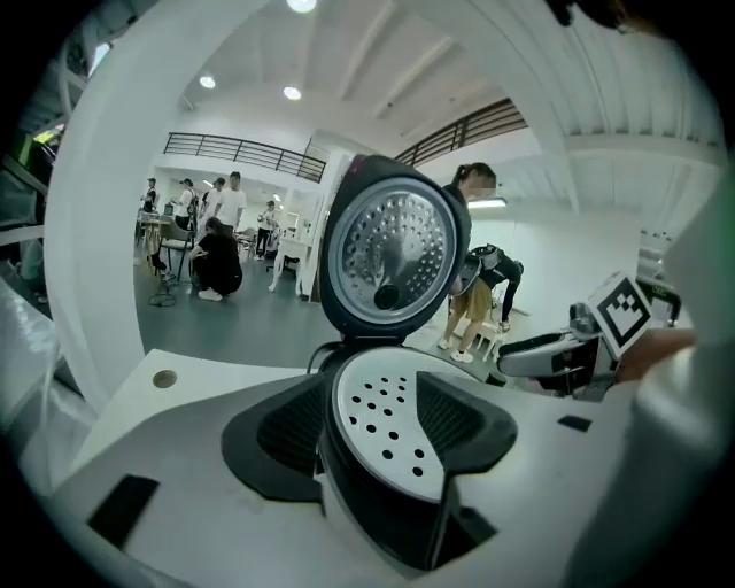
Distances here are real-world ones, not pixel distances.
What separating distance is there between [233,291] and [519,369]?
2207 millimetres

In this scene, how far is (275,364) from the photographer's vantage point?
1086mm

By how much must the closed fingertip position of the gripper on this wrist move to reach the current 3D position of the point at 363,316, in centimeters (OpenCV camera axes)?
(-2.0, -1.4, 15.9)

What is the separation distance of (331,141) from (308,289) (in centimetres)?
539.3

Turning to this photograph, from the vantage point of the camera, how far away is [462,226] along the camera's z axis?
27.0cm

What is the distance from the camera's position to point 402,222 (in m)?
0.240

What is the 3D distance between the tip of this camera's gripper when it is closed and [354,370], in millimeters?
118

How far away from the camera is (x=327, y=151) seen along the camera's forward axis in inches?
182.42

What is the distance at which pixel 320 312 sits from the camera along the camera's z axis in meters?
2.113

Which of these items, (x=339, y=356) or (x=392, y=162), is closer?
(x=392, y=162)

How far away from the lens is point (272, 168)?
4.210 m

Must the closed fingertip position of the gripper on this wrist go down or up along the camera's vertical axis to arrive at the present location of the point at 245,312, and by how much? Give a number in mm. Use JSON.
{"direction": "down", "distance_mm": 166}

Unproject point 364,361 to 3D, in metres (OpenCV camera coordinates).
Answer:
(-0.010, 0.100, 0.237)

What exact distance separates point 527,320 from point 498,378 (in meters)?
2.537

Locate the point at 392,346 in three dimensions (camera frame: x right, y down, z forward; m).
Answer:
(0.039, 0.103, 0.315)

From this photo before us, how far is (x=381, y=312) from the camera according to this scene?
290 mm

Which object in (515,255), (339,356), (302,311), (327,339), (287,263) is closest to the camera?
(339,356)

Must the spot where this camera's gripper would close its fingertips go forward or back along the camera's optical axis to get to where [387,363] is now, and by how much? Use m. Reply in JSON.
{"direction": "forward", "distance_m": 0.151}

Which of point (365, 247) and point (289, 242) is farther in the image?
point (289, 242)

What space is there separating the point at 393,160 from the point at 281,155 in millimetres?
6362

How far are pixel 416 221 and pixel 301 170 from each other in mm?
6198

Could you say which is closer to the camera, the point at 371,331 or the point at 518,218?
the point at 371,331

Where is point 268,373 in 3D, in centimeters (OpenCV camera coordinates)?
(-25.7, 20.5, 36.9)

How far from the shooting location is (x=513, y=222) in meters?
2.353

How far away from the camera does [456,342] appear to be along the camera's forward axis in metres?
2.037

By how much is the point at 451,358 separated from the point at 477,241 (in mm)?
2349

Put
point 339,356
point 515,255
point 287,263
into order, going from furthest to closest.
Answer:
1. point 287,263
2. point 515,255
3. point 339,356
